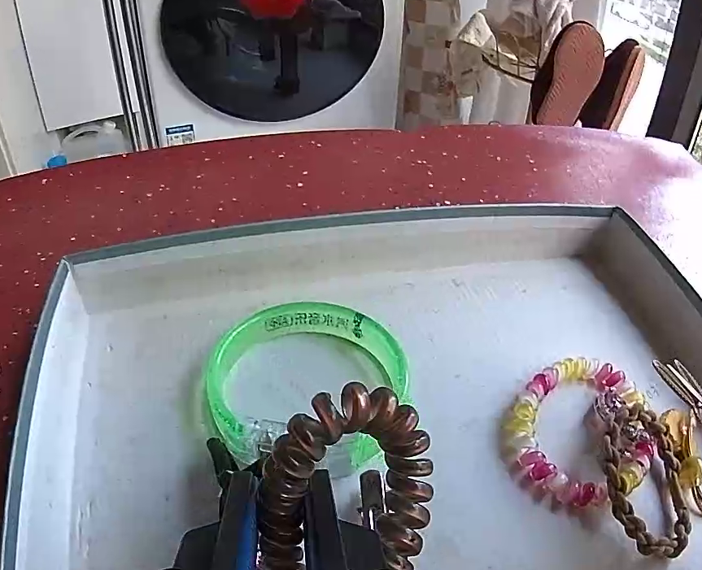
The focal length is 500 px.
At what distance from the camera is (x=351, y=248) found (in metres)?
0.23

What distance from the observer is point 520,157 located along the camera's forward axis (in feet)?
1.22

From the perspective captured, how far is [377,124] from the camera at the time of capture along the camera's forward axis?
1285 mm

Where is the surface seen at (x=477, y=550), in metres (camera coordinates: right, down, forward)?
(0.044, 0.085, 0.145)

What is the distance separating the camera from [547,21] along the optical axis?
86.2 centimetres

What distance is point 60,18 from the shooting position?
851mm

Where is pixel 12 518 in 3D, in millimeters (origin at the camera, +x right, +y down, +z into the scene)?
(-97, 65, 108)

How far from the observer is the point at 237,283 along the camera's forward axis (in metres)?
0.22

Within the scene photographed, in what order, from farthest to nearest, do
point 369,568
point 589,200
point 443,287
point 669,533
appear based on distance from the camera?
point 589,200, point 443,287, point 669,533, point 369,568

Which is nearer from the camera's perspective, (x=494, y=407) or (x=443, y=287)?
(x=494, y=407)

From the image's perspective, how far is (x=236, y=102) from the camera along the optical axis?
1.11 metres

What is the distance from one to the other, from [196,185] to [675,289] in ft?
0.94

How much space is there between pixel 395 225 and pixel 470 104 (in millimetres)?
1229

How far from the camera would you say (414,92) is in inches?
50.72

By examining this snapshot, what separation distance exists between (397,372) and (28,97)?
1.10m

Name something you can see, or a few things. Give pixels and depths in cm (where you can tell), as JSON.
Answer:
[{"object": "green bangle", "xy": [310, 338]}, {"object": "shallow grey-rimmed tray", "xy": [82, 387], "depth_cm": 18.2}, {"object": "braided tan band", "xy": [643, 501]}, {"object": "brown coiled hair tie", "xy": [351, 444]}]

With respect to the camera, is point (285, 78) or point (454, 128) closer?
point (454, 128)

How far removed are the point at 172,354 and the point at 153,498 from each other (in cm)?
6.5
